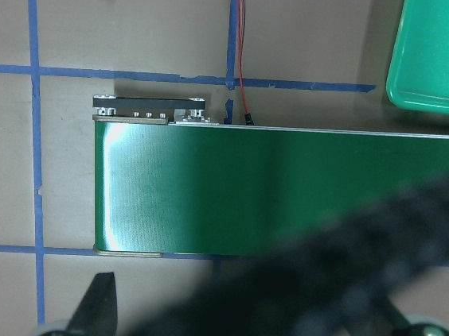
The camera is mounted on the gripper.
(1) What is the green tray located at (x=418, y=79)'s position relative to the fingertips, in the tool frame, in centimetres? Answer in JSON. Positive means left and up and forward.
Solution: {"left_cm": -27.0, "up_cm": 11.0, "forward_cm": 32.0}
